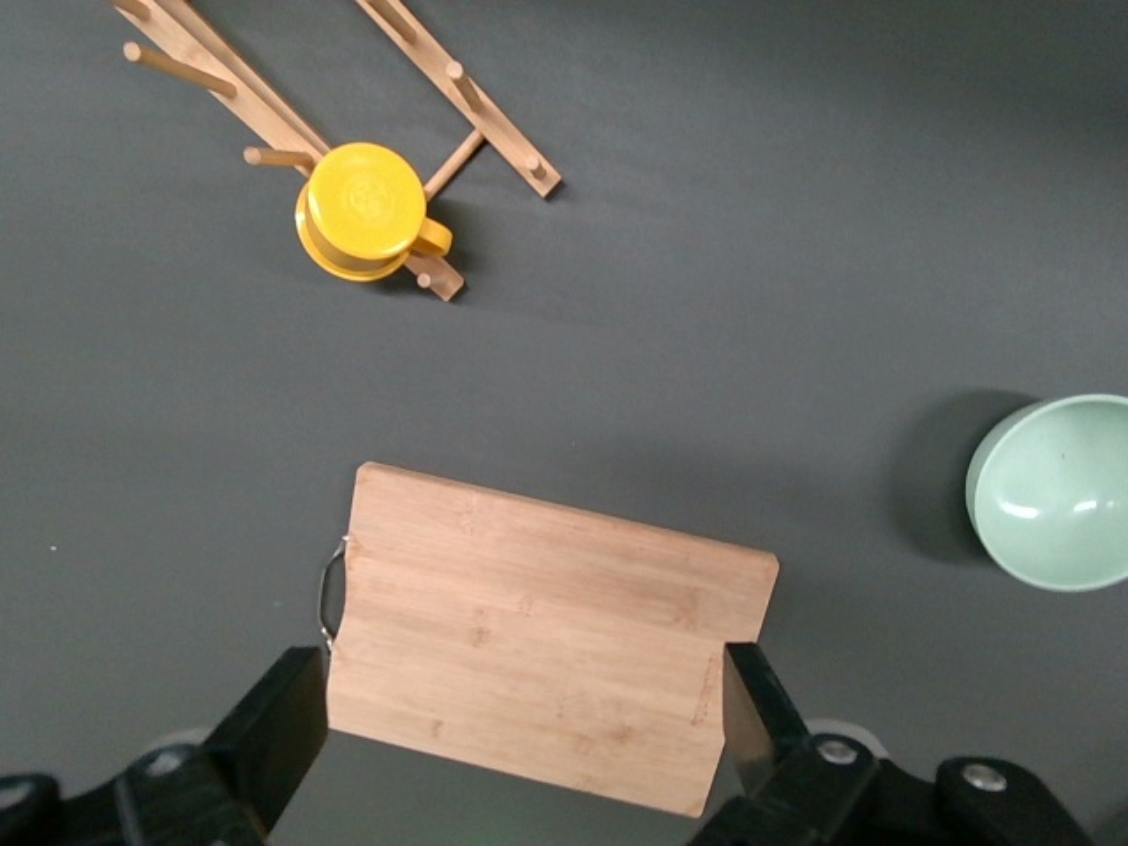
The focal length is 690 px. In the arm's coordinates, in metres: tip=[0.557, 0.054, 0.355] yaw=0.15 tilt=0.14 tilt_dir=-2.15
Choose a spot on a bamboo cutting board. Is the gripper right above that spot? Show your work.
Bamboo cutting board: at (531, 638)
Going straight down, the gripper lands at: (600, 421)
Gap right in the image ≈ -0.056 m
Gap up in the image ≈ -0.176 m
Image right, in the arm's axes = (cos(yaw), sin(yaw)) = (cos(0.15), sin(0.15)) = (0.989, 0.149)
Image up, in the arm's axes = (-sin(yaw), cos(yaw)) = (-0.149, 0.989)
Move = gap right × image right + gap up × image up = -0.056 × (0.989, 0.149) + (-0.176) × (-0.149, 0.989) = (-0.029, -0.182) m
Target = tip + move = (0.557, 0.054) + (-0.029, -0.182) = (0.528, -0.128) m
Length of the move = √((-0.029)² + (-0.182)²) = 0.184 m
Lined up (within 0.02 m)? 0.184 ≥ 0.02, so no
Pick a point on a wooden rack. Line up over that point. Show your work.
Wooden rack: at (194, 53)
Going straight down, the gripper lands at: (600, 421)
Gap right in the image ≈ -0.244 m
Gap up in the image ≈ 0.243 m
Image right, in the arm's axes = (cos(yaw), sin(yaw)) = (cos(0.15), sin(0.15)) = (0.989, 0.149)
Image up, in the arm's axes = (-sin(yaw), cos(yaw)) = (-0.149, 0.989)
Move = gap right × image right + gap up × image up = -0.244 × (0.989, 0.149) + 0.243 × (-0.149, 0.989) = (-0.278, 0.204) m
Target = tip + move = (0.557, 0.054) + (-0.278, 0.204) = (0.279, 0.258) m
Length of the move = √((-0.278)² + 0.204²) = 0.345 m
Already lined up (within 0.02 m)? 0.345 ≥ 0.02, so no
